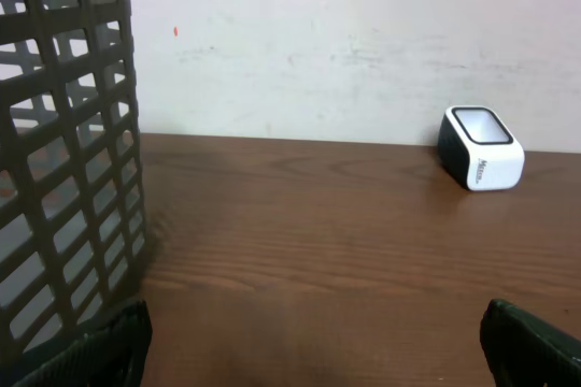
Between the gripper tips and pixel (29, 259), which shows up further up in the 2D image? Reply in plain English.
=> In the 2D image, pixel (29, 259) appears further up.
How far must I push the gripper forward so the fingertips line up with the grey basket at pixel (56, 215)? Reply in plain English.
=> The approach-axis offset between the TCP and the grey basket is 8.4 cm.
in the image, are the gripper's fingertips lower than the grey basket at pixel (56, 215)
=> Yes.
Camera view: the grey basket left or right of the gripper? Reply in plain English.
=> From the hand's current position, the grey basket is to the left.
